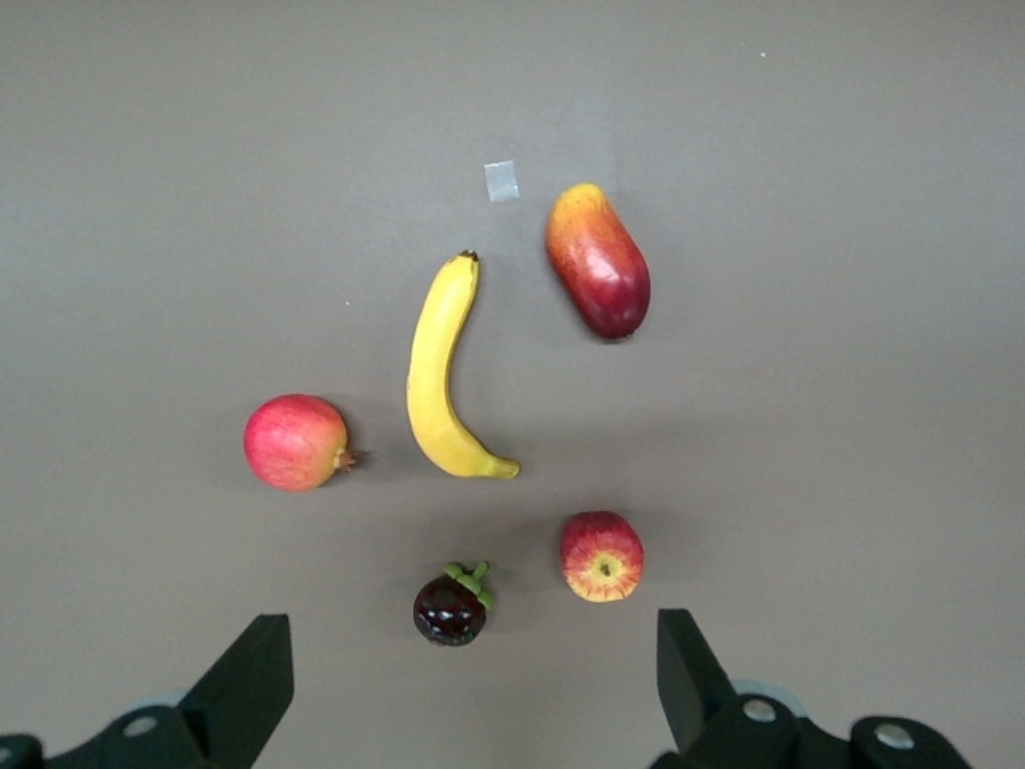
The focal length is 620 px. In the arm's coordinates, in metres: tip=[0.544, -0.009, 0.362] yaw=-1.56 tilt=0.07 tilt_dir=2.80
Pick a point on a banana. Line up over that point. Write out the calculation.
Banana: at (436, 377)
Going straight down, the gripper lands at: (515, 398)
Offset right in the picture ≈ -0.062 m
Offset up in the picture ≈ 0.024 m
Picture right, in the arm's axes = (cos(yaw), sin(yaw)) = (cos(-1.56), sin(-1.56)) = (0.011, -1.000)
Picture up, in the arm's axes = (-sin(yaw), cos(yaw)) = (1.000, 0.011)
Move = offset right · picture right + offset up · picture up = -0.062 · (0.011, -1.000) + 0.024 · (1.000, 0.011) = (0.023, 0.062) m
Goal = tip + move = (0.544, -0.009) + (0.023, 0.062) = (0.567, 0.053) m
Distance to move = √(0.023² + 0.062²) = 0.066 m
Lined up already (within 0.02 m)? 0.066 ≥ 0.02, so no
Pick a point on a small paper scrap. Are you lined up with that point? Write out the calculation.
Small paper scrap: at (502, 181)
Going straight down, the gripper lands at: (515, 398)
Offset right in the picture ≈ -0.007 m
Offset up in the picture ≈ 0.177 m
Picture right, in the arm's axes = (cos(yaw), sin(yaw)) = (cos(-1.56), sin(-1.56)) = (0.011, -1.000)
Picture up, in the arm's axes = (-sin(yaw), cos(yaw)) = (1.000, 0.011)
Move = offset right · picture right + offset up · picture up = -0.007 · (0.011, -1.000) + 0.177 · (1.000, 0.011) = (0.177, 0.009) m
Goal = tip + move = (0.544, -0.009) + (0.177, 0.009) = (0.721, 0.000) m
Distance to move = √(0.177² + 0.009²) = 0.177 m
Lined up (within 0.02 m)? 0.177 ≥ 0.02, so no
